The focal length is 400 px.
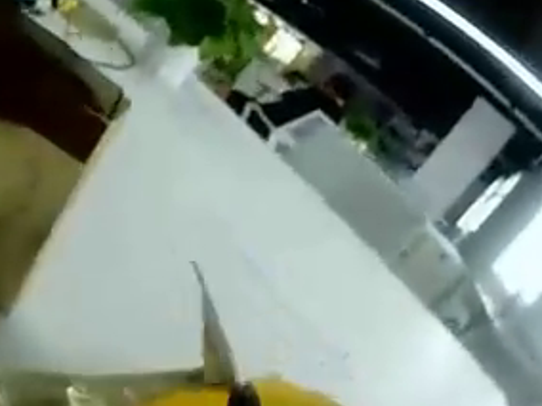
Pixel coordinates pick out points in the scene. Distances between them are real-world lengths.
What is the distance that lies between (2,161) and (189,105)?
812 millimetres

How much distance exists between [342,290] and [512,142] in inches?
207.31

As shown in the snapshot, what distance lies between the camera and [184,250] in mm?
429

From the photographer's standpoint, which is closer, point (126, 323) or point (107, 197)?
point (126, 323)

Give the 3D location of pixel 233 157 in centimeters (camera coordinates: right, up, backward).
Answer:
(-7.8, 9.7, -85.3)

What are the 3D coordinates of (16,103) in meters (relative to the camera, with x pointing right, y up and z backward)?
(-0.114, 0.045, -0.153)

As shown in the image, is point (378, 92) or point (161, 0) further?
point (378, 92)

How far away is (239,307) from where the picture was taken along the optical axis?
417mm

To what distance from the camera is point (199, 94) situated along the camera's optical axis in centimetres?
113.4

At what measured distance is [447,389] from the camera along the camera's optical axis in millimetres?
659

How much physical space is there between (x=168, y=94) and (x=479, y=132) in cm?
503.7

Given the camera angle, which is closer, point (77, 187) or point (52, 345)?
point (77, 187)

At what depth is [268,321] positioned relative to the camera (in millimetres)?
436

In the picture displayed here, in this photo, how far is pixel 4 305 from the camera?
20.2cm

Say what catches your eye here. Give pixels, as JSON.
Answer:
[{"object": "gold mask packet", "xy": [214, 334]}]

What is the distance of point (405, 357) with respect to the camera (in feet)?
2.10

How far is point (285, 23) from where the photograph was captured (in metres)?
5.03

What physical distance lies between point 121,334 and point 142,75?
0.73 m
